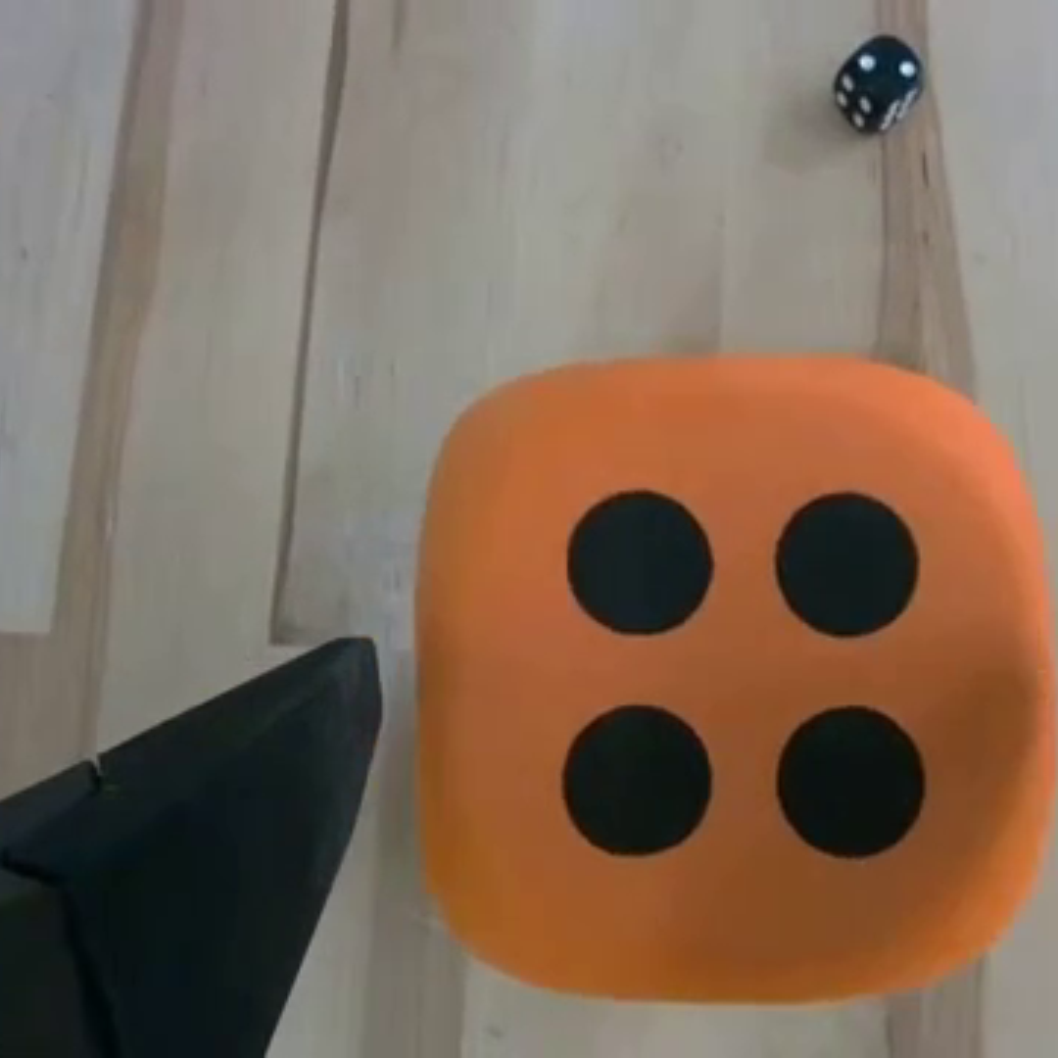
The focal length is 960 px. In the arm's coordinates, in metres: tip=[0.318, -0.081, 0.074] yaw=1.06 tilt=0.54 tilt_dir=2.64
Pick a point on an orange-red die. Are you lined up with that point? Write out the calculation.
Orange-red die: at (736, 621)
Spot straight below the gripper: (745, 686)
Gap right in the picture ≈ -0.001 m
Gap up in the picture ≈ 0.008 m
Picture right, in the arm's axes = (cos(yaw), sin(yaw)) = (cos(1.06), sin(1.06)) = (0.489, 0.872)
Picture up, in the arm's axes = (-sin(yaw), cos(yaw)) = (-0.872, 0.489)
Move = gap right × picture right + gap up × picture up = -0.001 × (0.489, 0.872) + 0.008 × (-0.872, 0.489) = (-0.007, 0.003) m
New position = tip + move = (0.318, -0.081) + (-0.007, 0.003) = (0.311, -0.078) m
Length of the move = √((-0.007)² + 0.003²) = 0.008 m
Lined up (within 0.02 m)? 0.008 < 0.02, so yes
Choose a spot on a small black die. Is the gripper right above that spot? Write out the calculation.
Small black die: at (880, 74)
Spot straight below the gripper: (745, 686)
Gap right in the picture ≈ 0.035 m
Gap up in the picture ≈ 0.125 m
Picture right, in the arm's axes = (cos(yaw), sin(yaw)) = (cos(1.06), sin(1.06)) = (0.489, 0.872)
Picture up, in the arm's axes = (-sin(yaw), cos(yaw)) = (-0.872, 0.489)
Move = gap right × picture right + gap up × picture up = 0.035 × (0.489, 0.872) + 0.125 × (-0.872, 0.489) = (-0.092, 0.092) m
New position = tip + move = (0.318, -0.081) + (-0.092, 0.092) = (0.226, 0.011) m
Length of the move = √((-0.092)² + 0.092²) = 0.130 m
Lined up (within 0.02 m)? 0.130 ≥ 0.02, so no
